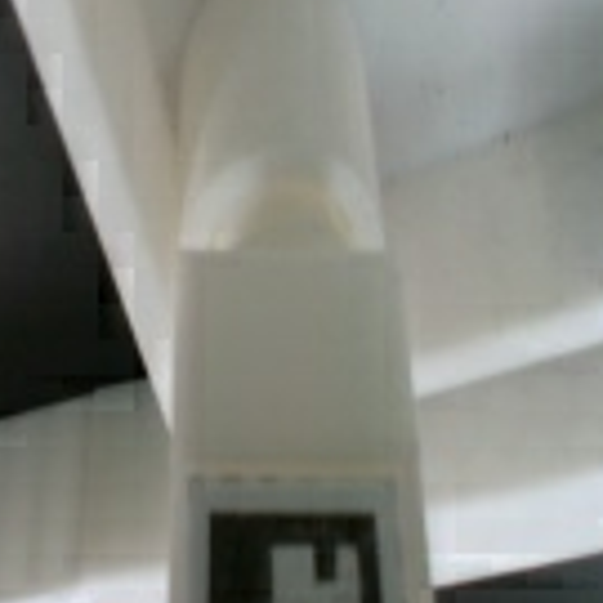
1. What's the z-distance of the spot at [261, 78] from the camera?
Approx. 4.2 in.
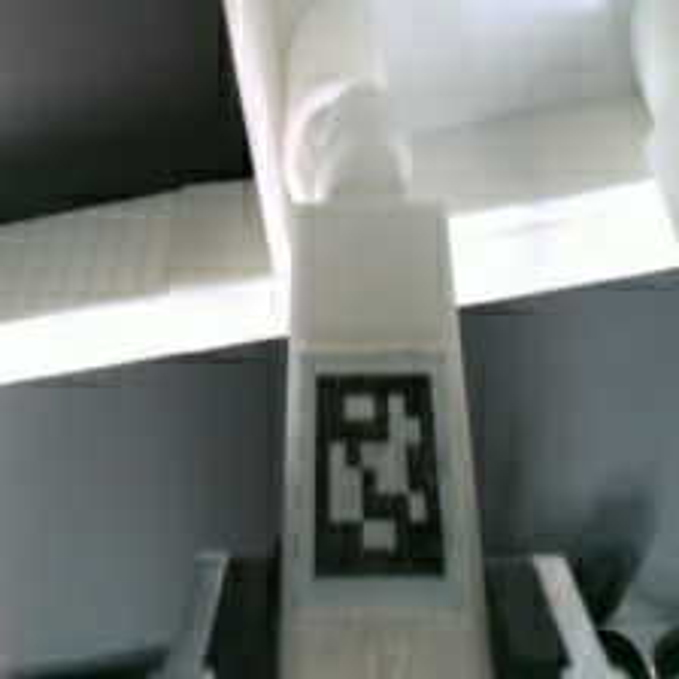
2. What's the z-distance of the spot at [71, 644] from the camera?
Approx. 16.1 in.
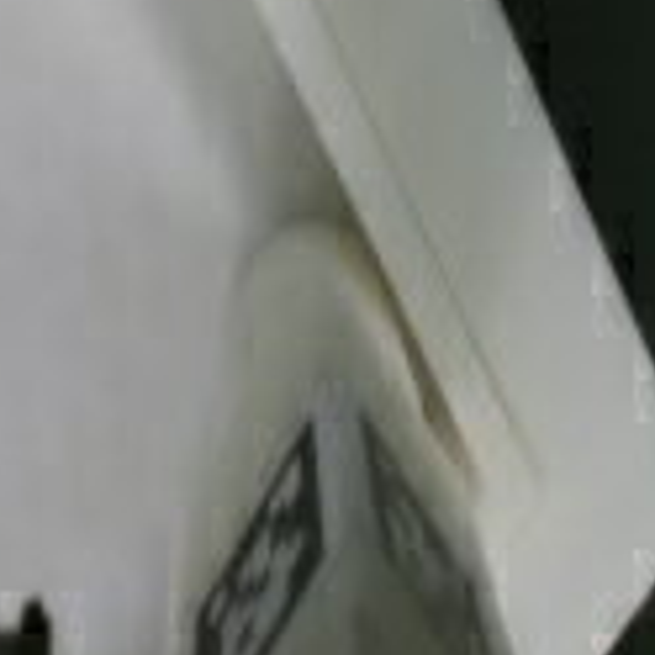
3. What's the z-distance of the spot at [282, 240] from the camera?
Approx. 5.8 in.
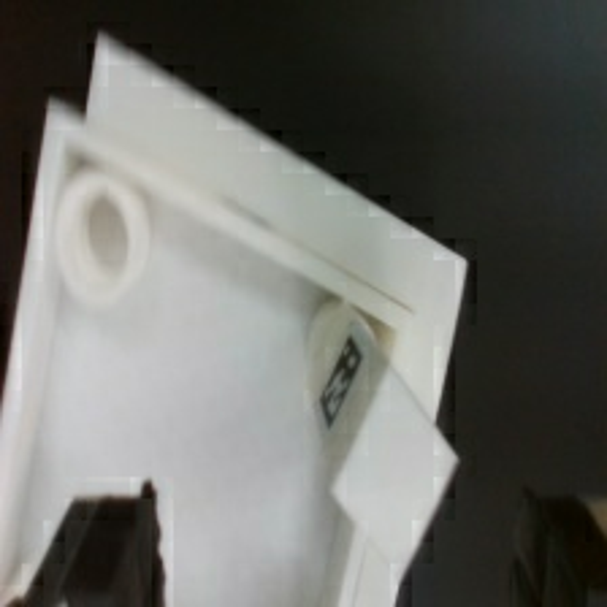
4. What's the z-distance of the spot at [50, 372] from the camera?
Approx. 8.3 in.
